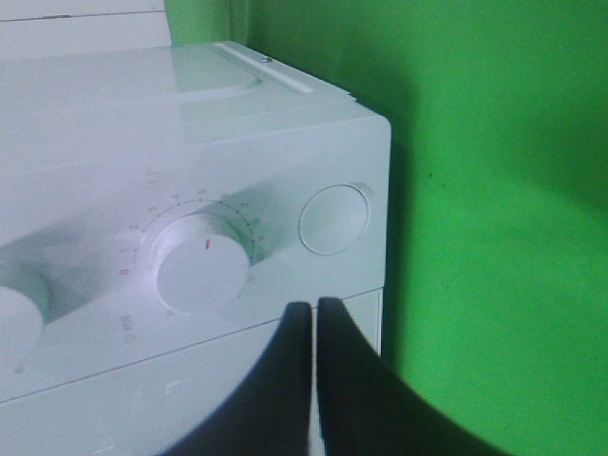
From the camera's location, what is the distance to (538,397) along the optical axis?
17.3 cm

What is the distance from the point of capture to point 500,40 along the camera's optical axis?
0.565ft

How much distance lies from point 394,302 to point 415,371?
0.123ft

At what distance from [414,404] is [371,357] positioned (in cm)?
1.5

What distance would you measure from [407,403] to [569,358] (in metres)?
0.111

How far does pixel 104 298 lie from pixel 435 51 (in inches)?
6.83

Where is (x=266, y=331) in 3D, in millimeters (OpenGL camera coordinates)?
(-19, -59, -231)

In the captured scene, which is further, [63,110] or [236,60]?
[236,60]

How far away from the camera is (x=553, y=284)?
161mm

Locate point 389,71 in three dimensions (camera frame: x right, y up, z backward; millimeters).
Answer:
(43, 71, -245)

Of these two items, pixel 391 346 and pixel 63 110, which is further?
pixel 391 346

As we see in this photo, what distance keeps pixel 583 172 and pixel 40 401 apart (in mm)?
226

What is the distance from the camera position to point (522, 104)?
16.6 cm

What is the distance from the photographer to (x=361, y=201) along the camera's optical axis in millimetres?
217

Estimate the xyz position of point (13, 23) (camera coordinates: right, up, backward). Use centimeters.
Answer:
(-45.3, 29.1, -74.5)

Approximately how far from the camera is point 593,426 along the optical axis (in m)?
0.152

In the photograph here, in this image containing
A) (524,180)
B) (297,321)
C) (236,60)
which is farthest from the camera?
(236,60)

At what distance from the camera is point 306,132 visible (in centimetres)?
19.6

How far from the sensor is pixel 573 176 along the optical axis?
0.488 ft

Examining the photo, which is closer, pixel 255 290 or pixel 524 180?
pixel 524 180

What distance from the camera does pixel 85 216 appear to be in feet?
0.577

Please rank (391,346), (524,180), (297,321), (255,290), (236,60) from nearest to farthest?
(297,321), (524,180), (255,290), (391,346), (236,60)

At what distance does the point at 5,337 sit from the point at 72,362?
0.122ft
